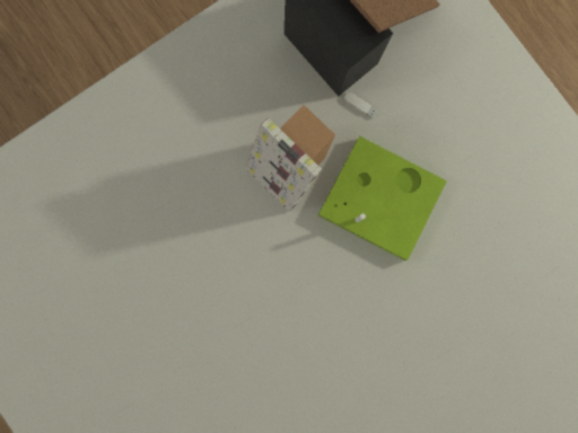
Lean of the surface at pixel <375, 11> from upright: 49°
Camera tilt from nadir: 6°
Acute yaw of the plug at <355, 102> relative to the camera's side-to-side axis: 34°
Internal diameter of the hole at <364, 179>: 2 cm
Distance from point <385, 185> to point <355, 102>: 13 cm
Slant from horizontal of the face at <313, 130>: 0°
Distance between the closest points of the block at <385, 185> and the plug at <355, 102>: 4 cm
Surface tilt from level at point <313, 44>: 90°
